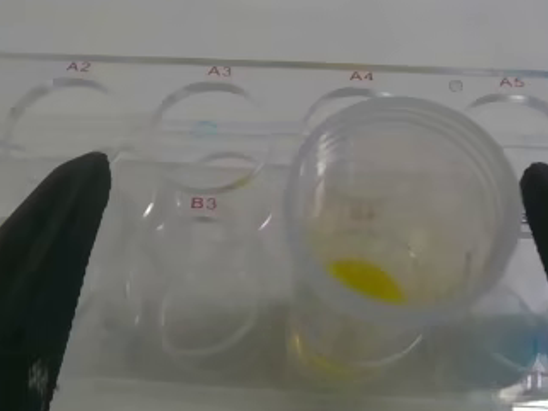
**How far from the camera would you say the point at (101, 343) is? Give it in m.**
0.182 metres

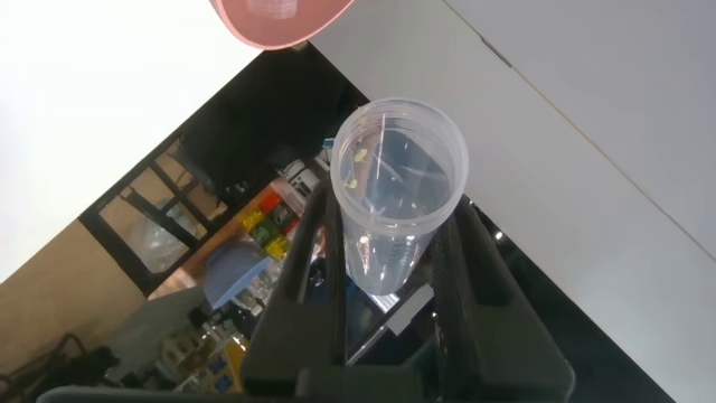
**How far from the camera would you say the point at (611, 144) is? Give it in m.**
0.344 metres

